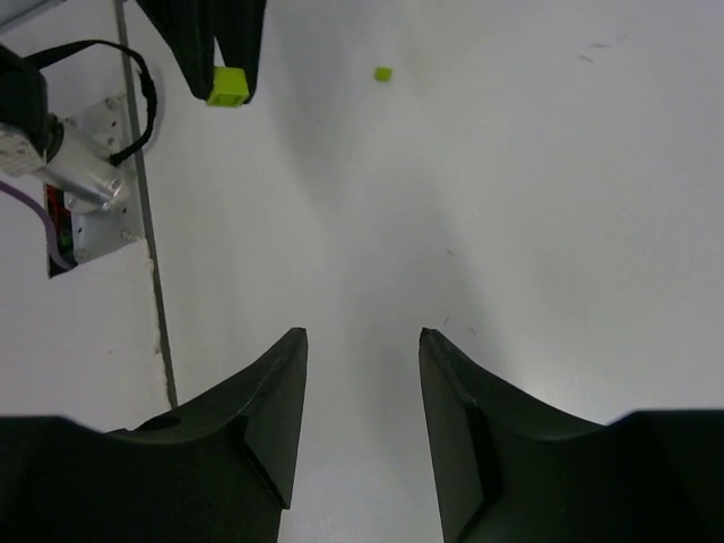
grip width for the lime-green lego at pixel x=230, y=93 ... 15 mm.
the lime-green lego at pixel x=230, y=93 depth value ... 206 mm.
